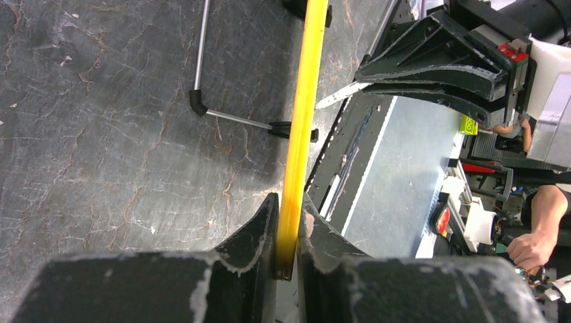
- What's the depth to the point at (393, 137)?
- 58.4cm
- distance from camera to the point at (340, 92)?
- 28.7cm
- Depth comparison between the point at (543, 138) and the point at (378, 64): which is farther?
- the point at (378, 64)
- Estimate, in the real 3D scene, the distance from the point at (543, 138) to the point at (393, 137).
- 41.3cm
- Tell me the distance between the point at (258, 71) and the point at (378, 64).
- 13.4cm
